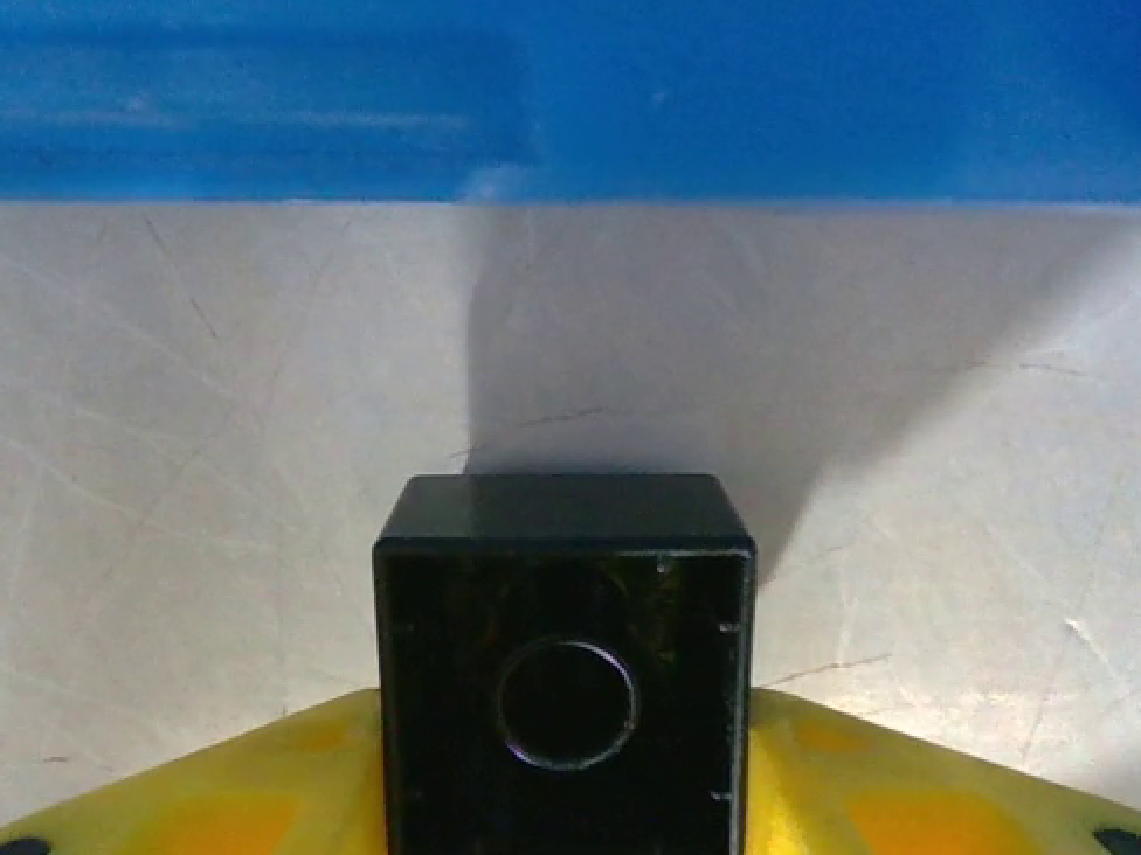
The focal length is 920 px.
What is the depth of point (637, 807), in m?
0.081
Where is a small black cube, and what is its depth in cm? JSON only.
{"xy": [566, 613], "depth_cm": 7.9}
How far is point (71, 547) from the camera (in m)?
0.100
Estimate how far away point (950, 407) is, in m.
0.097
